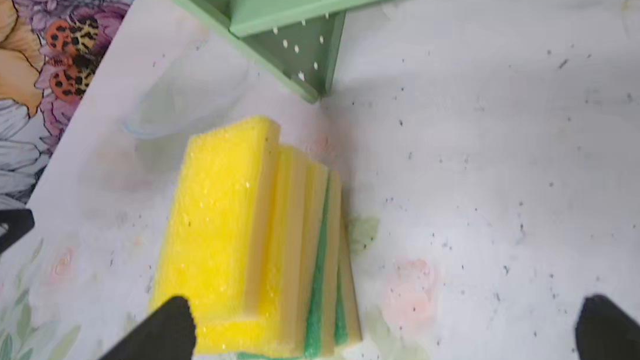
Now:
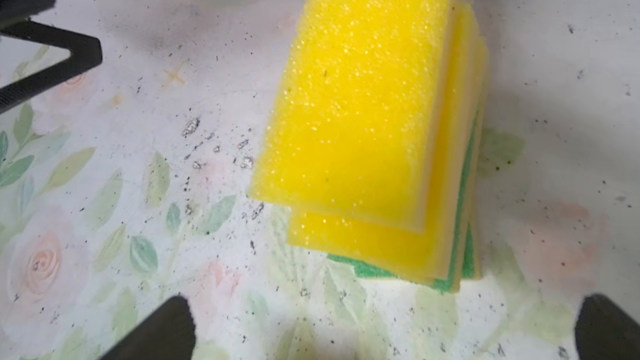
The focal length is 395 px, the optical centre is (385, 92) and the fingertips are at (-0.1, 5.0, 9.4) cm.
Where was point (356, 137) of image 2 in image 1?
[205, 264]
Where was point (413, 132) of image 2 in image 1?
[235, 251]
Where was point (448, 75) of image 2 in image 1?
[271, 201]
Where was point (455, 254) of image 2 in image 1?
[318, 326]
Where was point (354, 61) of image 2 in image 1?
[205, 210]
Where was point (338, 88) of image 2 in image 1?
[196, 232]
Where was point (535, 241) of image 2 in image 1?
[394, 297]
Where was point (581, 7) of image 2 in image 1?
[405, 104]
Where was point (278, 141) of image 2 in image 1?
[161, 281]
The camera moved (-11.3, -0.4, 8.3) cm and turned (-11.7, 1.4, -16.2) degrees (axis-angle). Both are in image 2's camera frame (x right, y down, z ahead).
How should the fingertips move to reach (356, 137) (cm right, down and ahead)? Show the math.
Same point in image 1: (205, 264)
Lens distortion: small
With the camera's turn undone = (205, 264) rotated by (11.7, -1.4, 16.2) degrees = (175, 123)
Disparity in x = 175 − 356 = -181 px
Pixels from centre = 175 − 385 = -210 px
Depth = (focal length × move right − pixels from centre × move ahead) / disparity = (395 × (-11.3) − (-210) × 8.3) / (-181) = (-4463.5 − (-1743)) / (-181) = -2720.5 / (-181) = 15.0 cm
Right of the camera = (x − centre x) × depth / focal length = (356 − 385) × 15.0 / 395 = -1.1 cm
Down from the camera = (y − centre y) × depth / focal length = (137 − 92) × 15.0 / 395 = 1.7 cm
From the fingertips = (right, down, depth) − fingertips = (-1.1, 1.7, 15.0) − (-0.1, 5.0, 9.4) = (-1.0, -3.3, 5.6) cm
Would the fingertips close on that exact spot? no
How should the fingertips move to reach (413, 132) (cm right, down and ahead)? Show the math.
Same point in image 1: (235, 251)
Lens distortion: small
With the camera's turn undone = (235, 251) rotated by (11.7, -1.4, 16.2) degrees = (205, 119)
Disparity in x = 205 − 413 = -208 px
Pixels from centre = 205 − 385 = -180 px
Depth = (focal length × move right − pixels from centre × move ahead) / disparity = (395 × (-11.3) − (-180) × 8.3) / (-208) = (-4463.5 − (-1494)) / (-208) = -2969.5 / (-208) = 14.3 cm
Right of the camera = (x − centre x) × depth / focal length = (413 − 385) × 14.3 / 395 = 1.0 cm
Down from the camera = (y − centre y) × depth / focal length = (132 − 92) × 14.3 / 395 = 1.4 cm
From the fingertips = (right, down, depth) − fingertips = (1.0, 1.4, 14.3) − (-0.1, 5.0, 9.4) = (1.1, -3.6, 4.9) cm
Would the fingertips close on that exact spot? no
